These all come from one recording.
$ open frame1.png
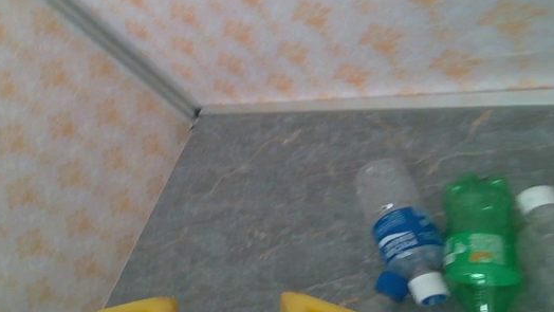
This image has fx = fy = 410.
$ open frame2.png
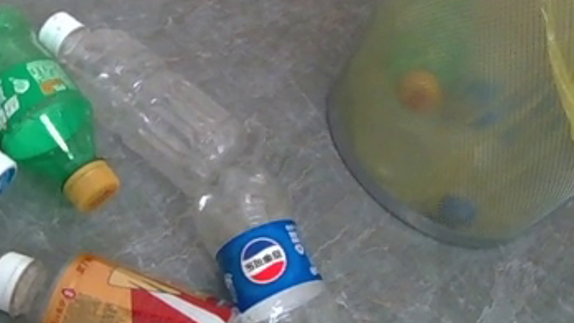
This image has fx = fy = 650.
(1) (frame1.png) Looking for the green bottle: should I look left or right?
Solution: right
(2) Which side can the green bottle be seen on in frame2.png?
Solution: left
